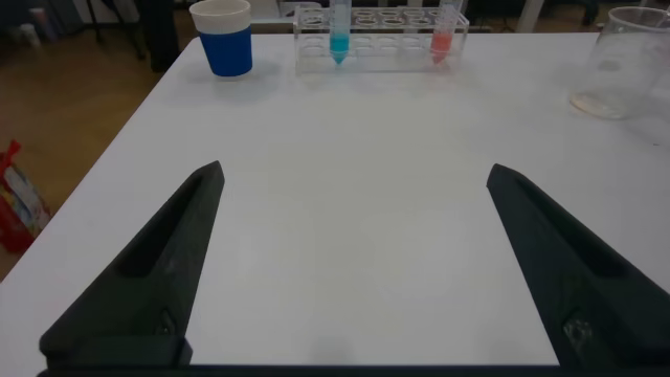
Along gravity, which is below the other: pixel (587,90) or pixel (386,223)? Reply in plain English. It's pixel (386,223).
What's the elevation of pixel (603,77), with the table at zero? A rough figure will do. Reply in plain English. It's 5 cm up.
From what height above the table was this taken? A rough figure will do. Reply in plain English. The camera is at 23 cm.
